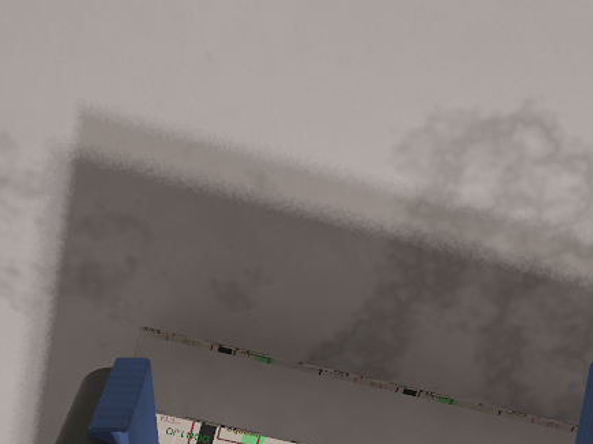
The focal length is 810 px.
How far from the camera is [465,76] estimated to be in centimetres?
18.7

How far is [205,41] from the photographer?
0.611ft

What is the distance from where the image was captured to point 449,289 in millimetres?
213

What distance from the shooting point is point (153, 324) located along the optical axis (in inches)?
8.74

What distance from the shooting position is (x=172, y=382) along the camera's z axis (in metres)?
0.208

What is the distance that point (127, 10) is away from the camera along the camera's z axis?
0.184m

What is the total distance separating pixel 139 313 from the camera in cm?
22.1

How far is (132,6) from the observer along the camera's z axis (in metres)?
0.183

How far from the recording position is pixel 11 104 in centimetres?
19.5
